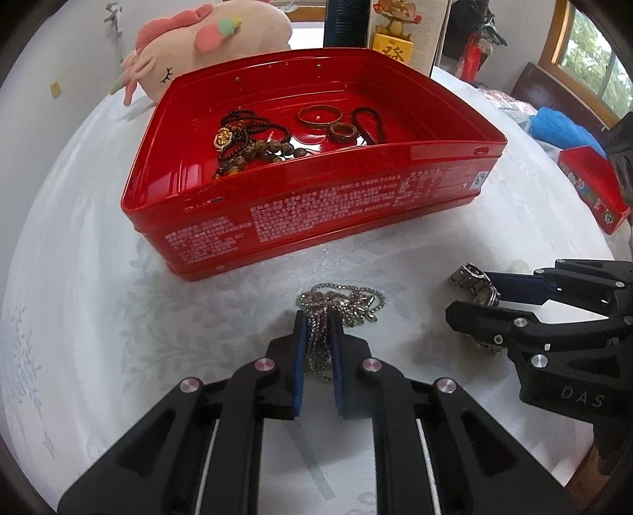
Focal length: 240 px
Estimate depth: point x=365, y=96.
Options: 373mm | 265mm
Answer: 265mm
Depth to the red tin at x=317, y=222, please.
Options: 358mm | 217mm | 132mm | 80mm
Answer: 132mm
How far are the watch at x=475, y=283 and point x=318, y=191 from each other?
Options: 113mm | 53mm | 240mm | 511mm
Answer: 113mm
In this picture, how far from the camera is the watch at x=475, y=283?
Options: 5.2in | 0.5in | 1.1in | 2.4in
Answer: 5.2in
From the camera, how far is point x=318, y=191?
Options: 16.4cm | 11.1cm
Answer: 11.1cm
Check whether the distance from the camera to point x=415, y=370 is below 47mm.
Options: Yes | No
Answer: No
